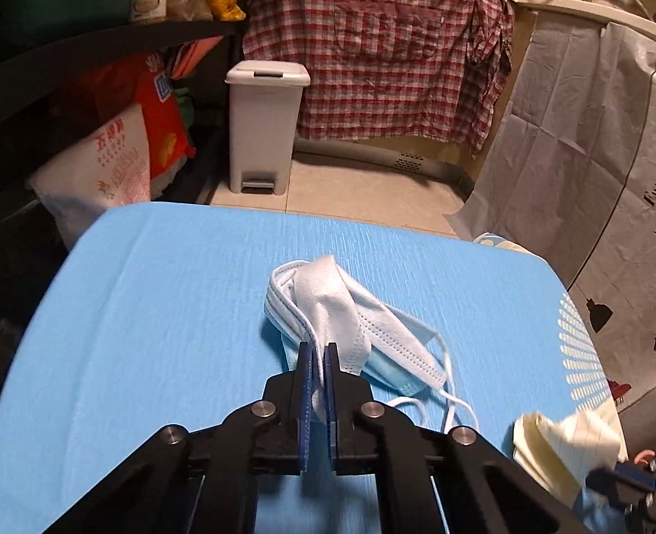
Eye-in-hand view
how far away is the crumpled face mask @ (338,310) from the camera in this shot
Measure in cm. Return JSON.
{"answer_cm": 12.9}

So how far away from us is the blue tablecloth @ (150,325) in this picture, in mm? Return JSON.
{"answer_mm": 142}

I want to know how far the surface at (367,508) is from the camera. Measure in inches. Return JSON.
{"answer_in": 3.9}

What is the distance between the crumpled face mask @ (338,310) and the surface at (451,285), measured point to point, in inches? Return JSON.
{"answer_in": 4.7}

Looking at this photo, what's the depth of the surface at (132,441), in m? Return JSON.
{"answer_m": 0.097}

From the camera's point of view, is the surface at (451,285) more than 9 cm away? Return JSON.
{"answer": true}

